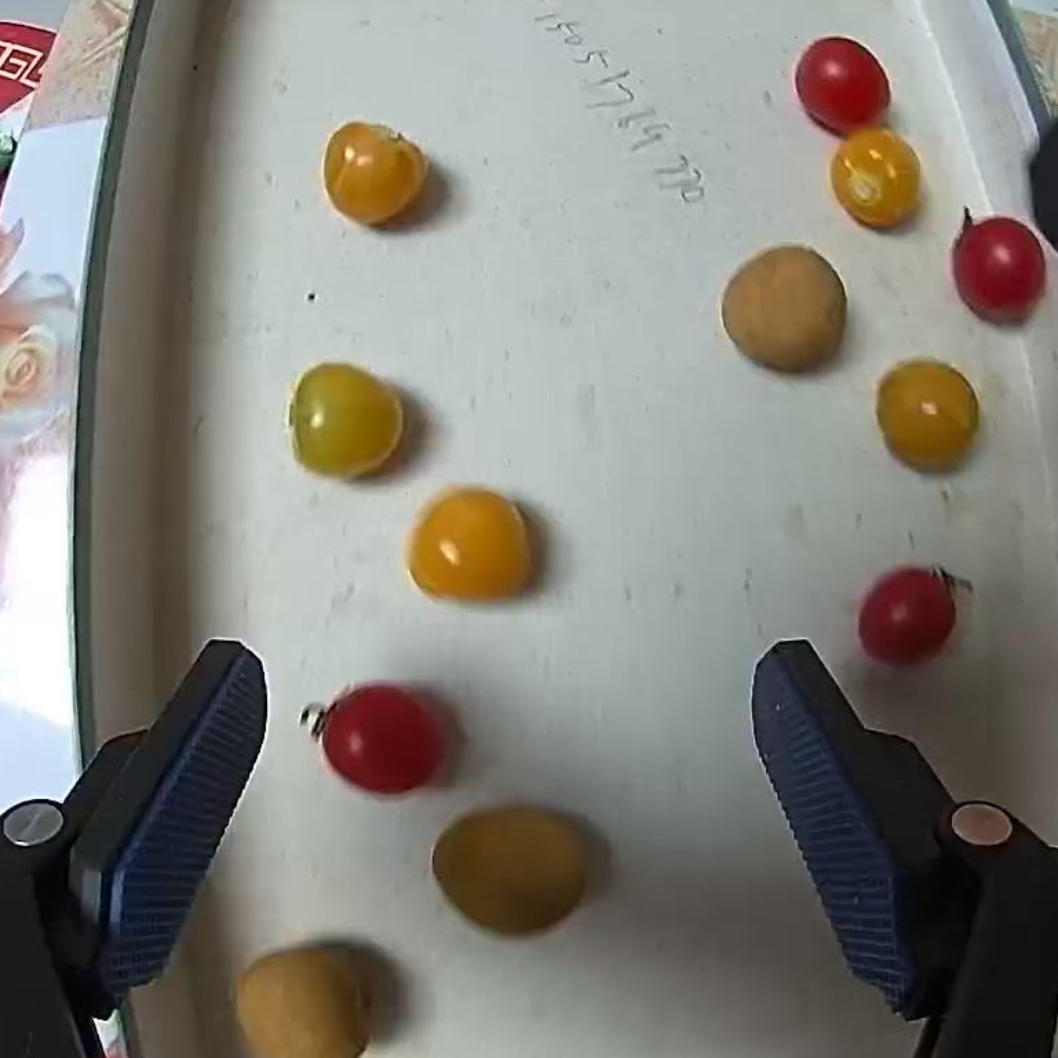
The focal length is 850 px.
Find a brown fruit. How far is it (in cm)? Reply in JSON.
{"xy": [787, 294], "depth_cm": 15.7}
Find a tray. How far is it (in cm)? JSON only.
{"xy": [718, 506], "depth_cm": 16.9}
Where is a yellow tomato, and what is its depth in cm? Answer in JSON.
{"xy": [871, 170], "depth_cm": 17.1}
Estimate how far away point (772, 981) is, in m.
0.147
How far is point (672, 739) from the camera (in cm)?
15.9
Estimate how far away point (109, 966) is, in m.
0.061
